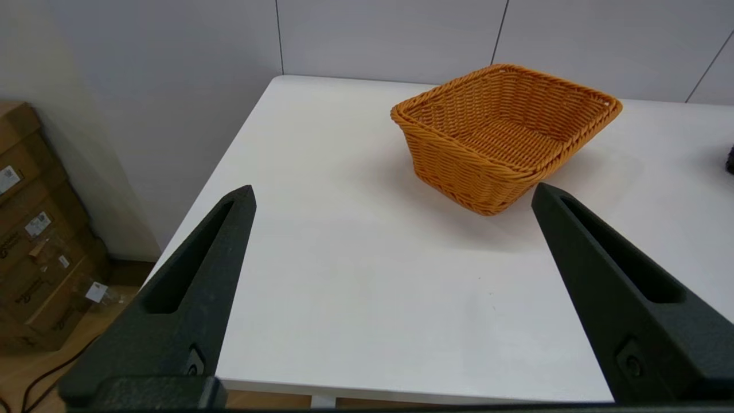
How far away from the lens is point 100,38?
2.197 feet

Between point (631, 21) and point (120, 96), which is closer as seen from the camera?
point (631, 21)

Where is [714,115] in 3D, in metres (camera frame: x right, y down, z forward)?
(0.668, -0.189, 0.716)

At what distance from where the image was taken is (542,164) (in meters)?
0.366

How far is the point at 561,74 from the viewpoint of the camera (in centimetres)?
72.2

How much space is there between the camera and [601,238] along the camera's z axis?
9.4cm

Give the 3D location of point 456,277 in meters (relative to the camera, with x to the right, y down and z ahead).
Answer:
(0.084, 0.066, 0.368)

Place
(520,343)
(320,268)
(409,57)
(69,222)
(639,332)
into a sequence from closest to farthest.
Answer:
(639,332) < (520,343) < (320,268) < (409,57) < (69,222)

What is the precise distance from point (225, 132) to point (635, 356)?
83.8 cm

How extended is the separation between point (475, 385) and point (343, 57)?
1.993 feet

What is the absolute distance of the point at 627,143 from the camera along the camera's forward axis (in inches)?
23.66

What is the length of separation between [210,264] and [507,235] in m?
0.388

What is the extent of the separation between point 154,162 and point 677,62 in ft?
3.660

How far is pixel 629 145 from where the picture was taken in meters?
0.594

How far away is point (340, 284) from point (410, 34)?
51.4 cm

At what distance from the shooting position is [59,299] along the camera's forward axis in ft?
3.012

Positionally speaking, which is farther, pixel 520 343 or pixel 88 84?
pixel 88 84

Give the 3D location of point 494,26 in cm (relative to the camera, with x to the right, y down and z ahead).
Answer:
(21.9, -33.4, 66.1)

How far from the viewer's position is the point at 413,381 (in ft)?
0.939

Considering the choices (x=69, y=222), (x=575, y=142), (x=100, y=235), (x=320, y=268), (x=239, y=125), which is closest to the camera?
(x=320, y=268)

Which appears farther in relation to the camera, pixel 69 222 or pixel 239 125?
pixel 69 222

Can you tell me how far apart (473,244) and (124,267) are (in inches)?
43.87

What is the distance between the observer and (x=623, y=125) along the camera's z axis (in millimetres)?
649
